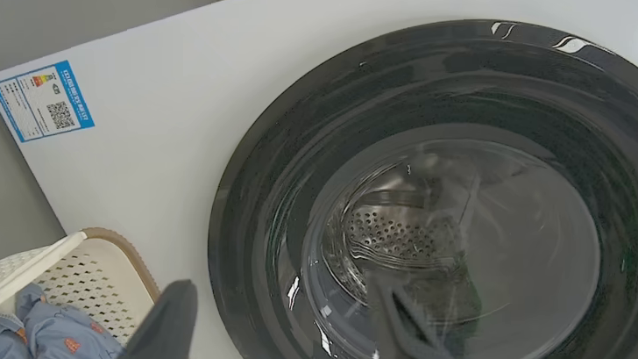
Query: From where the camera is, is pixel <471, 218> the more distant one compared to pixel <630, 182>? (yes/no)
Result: Yes.
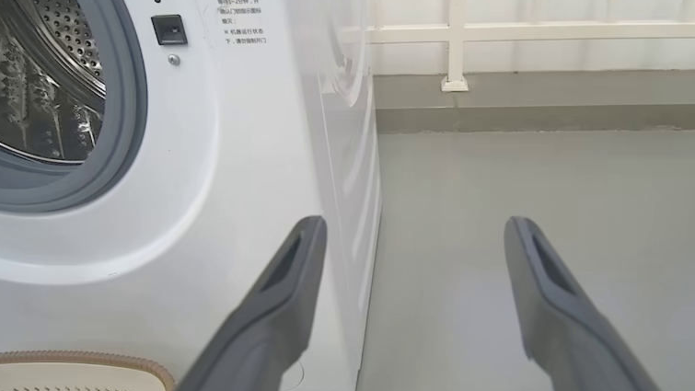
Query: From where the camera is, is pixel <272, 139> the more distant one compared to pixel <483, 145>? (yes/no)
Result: No.
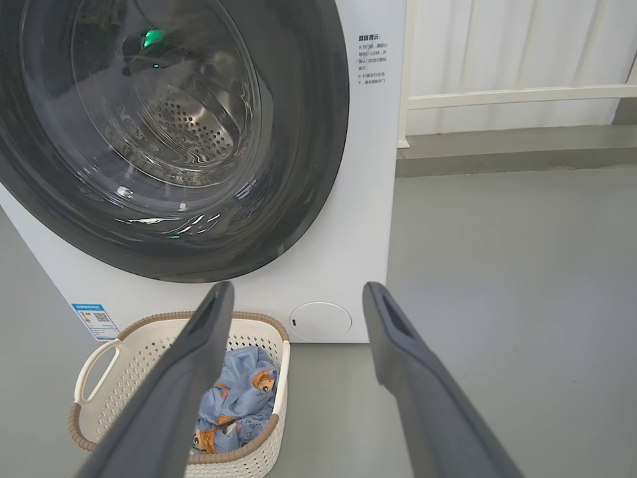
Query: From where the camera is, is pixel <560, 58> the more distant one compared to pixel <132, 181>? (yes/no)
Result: Yes.
